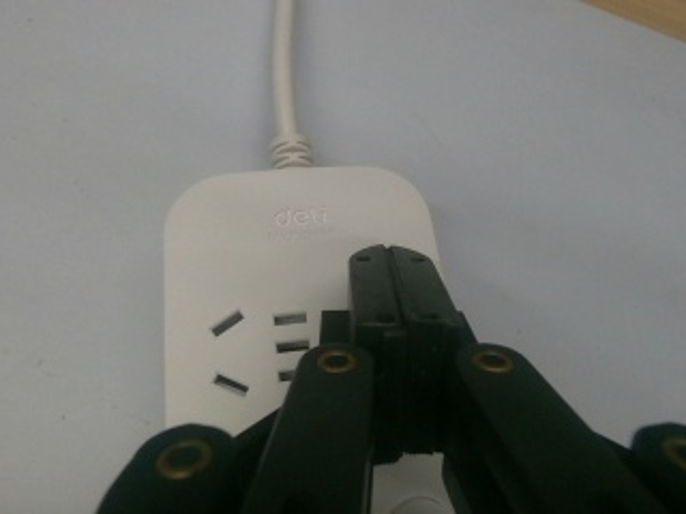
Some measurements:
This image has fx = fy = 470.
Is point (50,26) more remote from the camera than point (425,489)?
yes
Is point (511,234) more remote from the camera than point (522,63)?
no
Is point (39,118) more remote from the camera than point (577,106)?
no
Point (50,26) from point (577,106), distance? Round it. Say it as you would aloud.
twenty centimetres
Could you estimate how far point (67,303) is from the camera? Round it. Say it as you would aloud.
thirteen centimetres
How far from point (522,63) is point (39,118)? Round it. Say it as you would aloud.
eighteen centimetres
